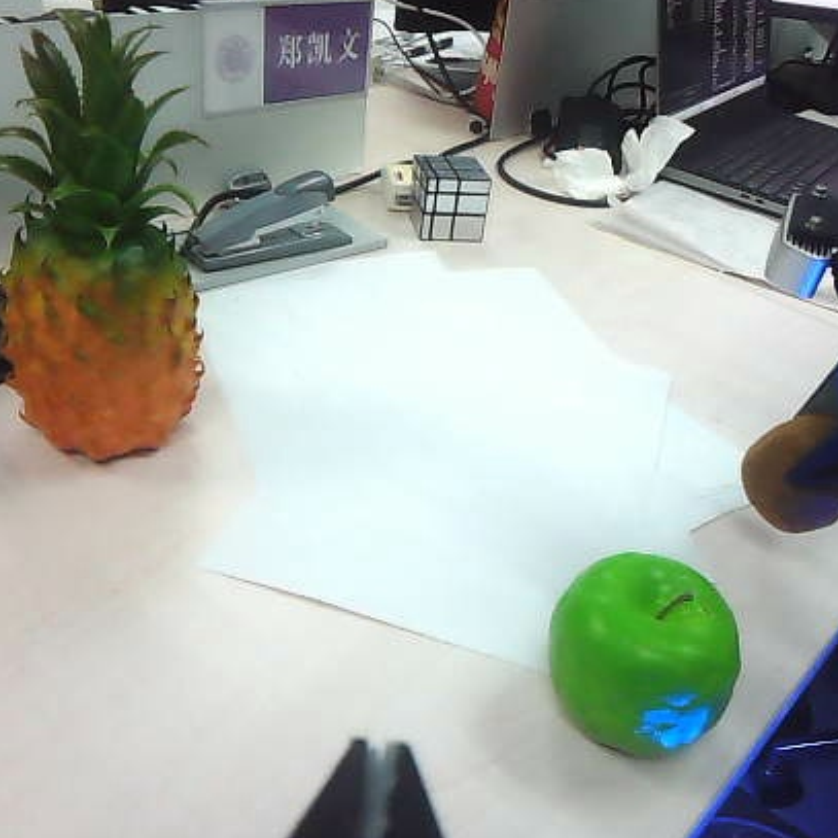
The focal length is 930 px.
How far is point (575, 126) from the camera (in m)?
1.065
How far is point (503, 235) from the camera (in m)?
0.848
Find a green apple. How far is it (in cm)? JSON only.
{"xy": [643, 629], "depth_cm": 37.0}
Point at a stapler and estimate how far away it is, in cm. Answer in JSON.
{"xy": [227, 241], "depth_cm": 71.2}
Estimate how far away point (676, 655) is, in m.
0.364
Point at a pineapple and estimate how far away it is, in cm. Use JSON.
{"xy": [97, 318], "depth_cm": 46.3}
